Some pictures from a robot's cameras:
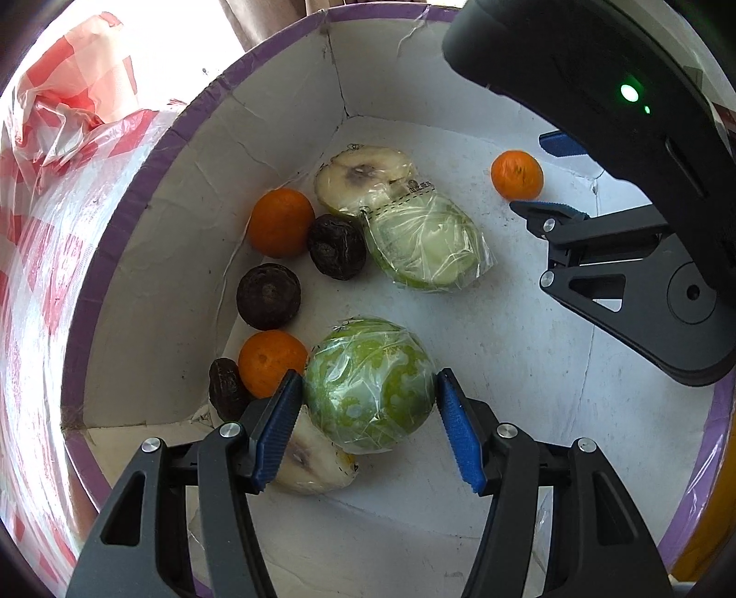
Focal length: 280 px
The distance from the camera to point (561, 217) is 3.9 in.
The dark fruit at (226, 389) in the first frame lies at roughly 5.6 in from the camera.
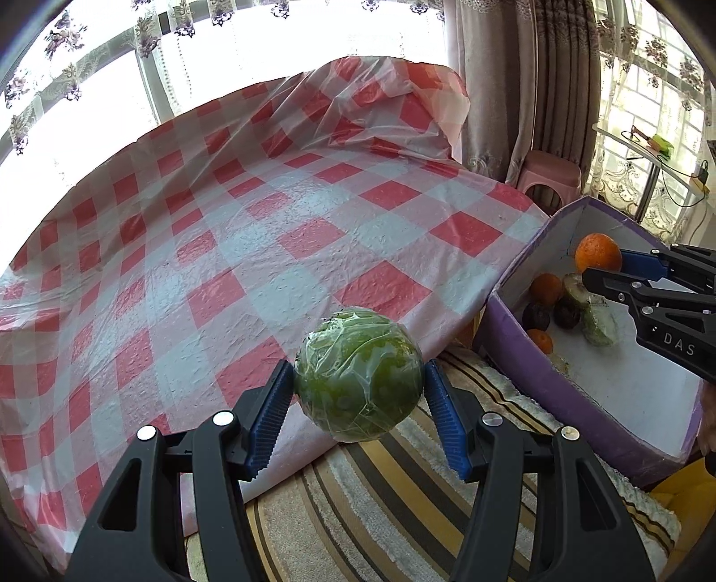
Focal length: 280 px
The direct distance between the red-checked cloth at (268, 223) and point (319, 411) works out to 10.4 in.
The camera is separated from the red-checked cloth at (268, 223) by 12.1 in.
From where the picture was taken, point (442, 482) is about 4.4 in away.
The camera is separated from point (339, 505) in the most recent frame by 4.4 in.
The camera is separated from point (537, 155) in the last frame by 36.3 in.
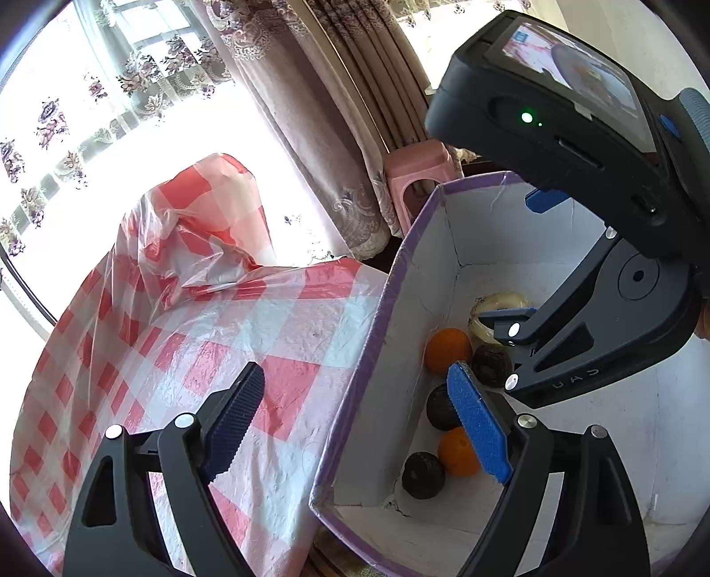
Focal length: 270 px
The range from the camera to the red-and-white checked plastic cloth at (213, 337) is 10.1 in.
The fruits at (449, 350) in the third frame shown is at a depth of 8.7 in.
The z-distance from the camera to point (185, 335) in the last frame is 11.5 in.
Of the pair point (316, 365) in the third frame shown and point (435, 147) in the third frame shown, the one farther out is point (435, 147) in the third frame shown.
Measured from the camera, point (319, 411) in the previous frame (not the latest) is 3.9 in away.
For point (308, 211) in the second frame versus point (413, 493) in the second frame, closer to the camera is point (413, 493) in the second frame.
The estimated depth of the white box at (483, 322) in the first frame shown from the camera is 6.3 in.
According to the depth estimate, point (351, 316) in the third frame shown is 7.5 in from the camera.
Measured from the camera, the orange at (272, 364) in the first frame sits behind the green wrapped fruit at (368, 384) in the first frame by 1.7 in.
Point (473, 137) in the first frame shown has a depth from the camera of 7.8 in.
